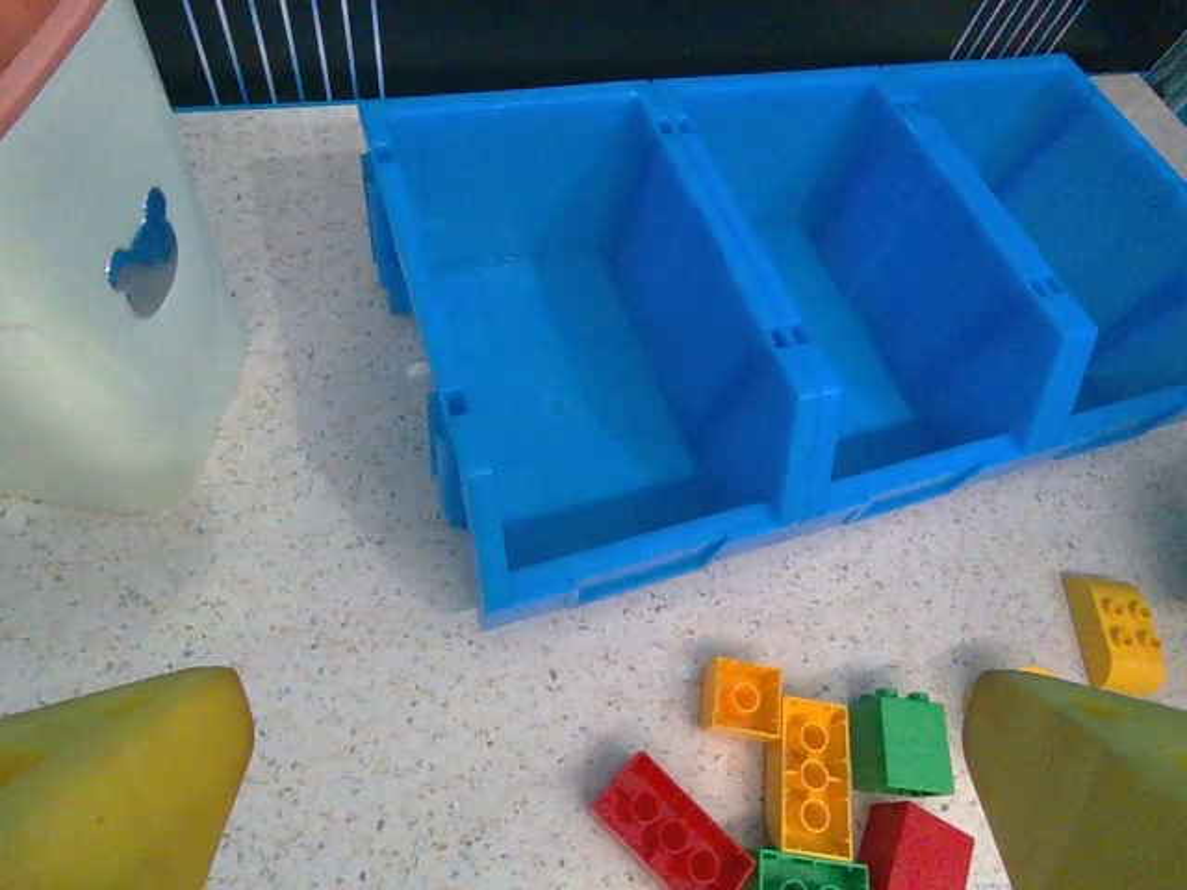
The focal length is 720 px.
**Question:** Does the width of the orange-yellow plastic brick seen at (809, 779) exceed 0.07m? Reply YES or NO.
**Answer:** NO

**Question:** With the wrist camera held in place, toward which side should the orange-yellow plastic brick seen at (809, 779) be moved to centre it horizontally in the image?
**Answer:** left

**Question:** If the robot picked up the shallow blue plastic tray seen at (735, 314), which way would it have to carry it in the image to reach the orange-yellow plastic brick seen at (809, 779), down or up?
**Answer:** down

